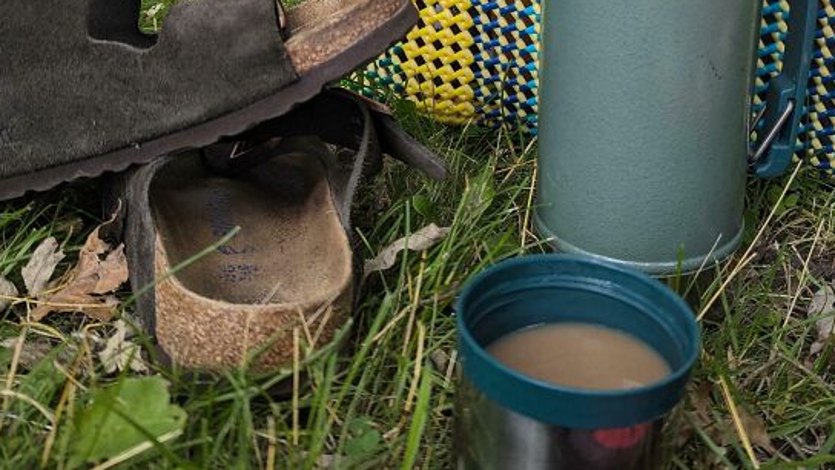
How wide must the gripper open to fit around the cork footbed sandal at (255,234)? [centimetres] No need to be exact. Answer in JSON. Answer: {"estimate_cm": 11}
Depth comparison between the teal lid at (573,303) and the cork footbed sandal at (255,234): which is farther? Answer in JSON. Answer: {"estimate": "cork footbed sandal"}
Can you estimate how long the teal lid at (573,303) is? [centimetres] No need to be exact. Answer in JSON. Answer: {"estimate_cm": 10}
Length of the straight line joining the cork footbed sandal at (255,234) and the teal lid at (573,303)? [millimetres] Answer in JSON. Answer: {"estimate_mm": 182}
